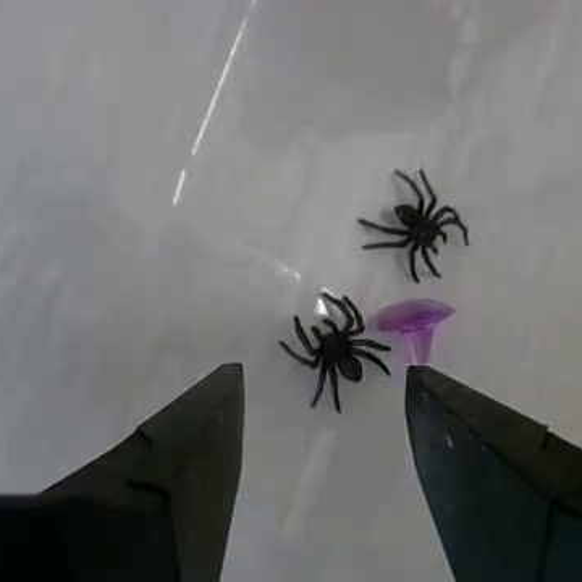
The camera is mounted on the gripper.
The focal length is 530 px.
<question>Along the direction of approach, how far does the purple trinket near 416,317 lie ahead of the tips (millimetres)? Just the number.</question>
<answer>52</answer>
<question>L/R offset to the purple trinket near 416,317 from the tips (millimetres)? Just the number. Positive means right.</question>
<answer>+31</answer>
